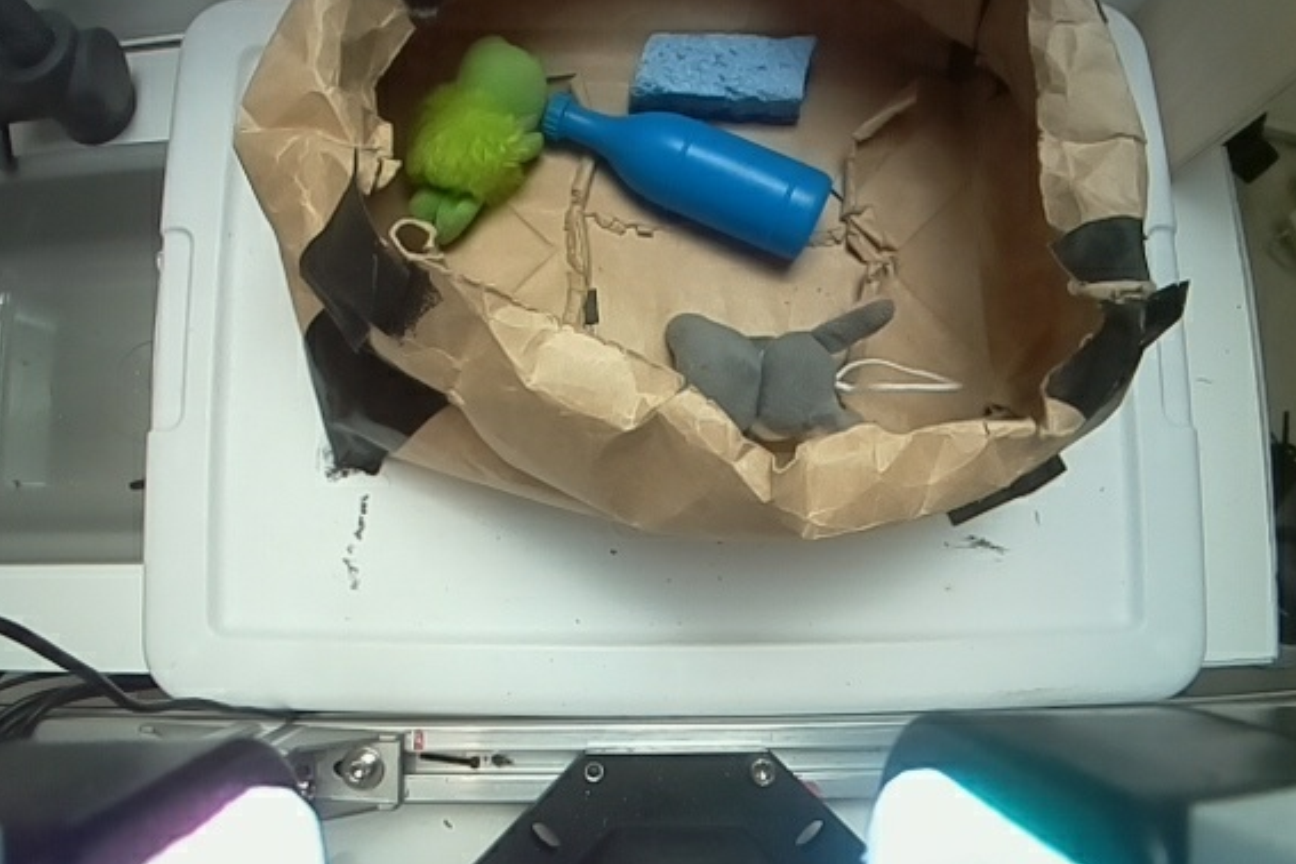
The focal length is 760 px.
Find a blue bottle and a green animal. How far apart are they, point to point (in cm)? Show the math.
Blue bottle: pixel (716, 179), depth ≈ 28.1 cm
Green animal: pixel (474, 140), depth ≈ 27.6 cm
Difference across the image ≈ 9.2 cm
Depth difference = 28.1 - 27.6 = 0.5 cm
Straight-line distance = √(difference across the image² + depth difference²) = √(9.2² + 0.5²) = 9.2 cm
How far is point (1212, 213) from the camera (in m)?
0.307
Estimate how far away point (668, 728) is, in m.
0.291
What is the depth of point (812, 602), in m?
0.288
